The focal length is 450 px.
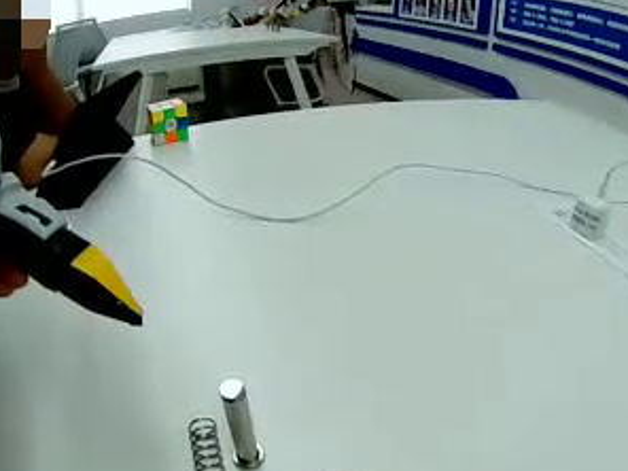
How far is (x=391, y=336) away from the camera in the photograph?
0.292 m

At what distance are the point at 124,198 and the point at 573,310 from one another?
0.477m

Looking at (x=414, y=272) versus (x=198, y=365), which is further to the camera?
(x=414, y=272)

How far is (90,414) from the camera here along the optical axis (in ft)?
0.762

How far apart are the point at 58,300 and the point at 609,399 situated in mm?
422

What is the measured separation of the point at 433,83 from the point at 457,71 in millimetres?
302

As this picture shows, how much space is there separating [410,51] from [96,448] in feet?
12.309

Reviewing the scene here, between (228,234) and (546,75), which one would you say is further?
(546,75)

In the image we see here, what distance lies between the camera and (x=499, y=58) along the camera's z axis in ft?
8.460

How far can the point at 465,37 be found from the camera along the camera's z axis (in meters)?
2.804

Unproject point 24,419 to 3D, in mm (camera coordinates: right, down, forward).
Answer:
(-187, 110, 224)

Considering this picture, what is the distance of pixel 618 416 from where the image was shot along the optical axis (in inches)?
8.62

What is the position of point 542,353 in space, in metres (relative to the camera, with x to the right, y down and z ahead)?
(0.158, 0.079, 0.274)

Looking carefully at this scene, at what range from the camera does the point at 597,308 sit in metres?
0.312

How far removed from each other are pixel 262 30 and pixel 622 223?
2.490 metres

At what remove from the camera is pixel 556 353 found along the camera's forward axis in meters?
0.272

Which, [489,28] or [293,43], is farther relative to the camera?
[489,28]

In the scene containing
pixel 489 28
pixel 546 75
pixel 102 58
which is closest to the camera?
pixel 102 58

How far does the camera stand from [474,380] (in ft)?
0.840

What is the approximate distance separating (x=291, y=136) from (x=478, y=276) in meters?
0.389

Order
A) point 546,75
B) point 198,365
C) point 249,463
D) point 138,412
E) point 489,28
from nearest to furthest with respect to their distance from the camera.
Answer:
point 249,463 < point 138,412 < point 198,365 < point 546,75 < point 489,28

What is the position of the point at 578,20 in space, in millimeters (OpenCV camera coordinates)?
(1384, -1210, 1913)

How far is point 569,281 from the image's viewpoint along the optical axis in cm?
34.6
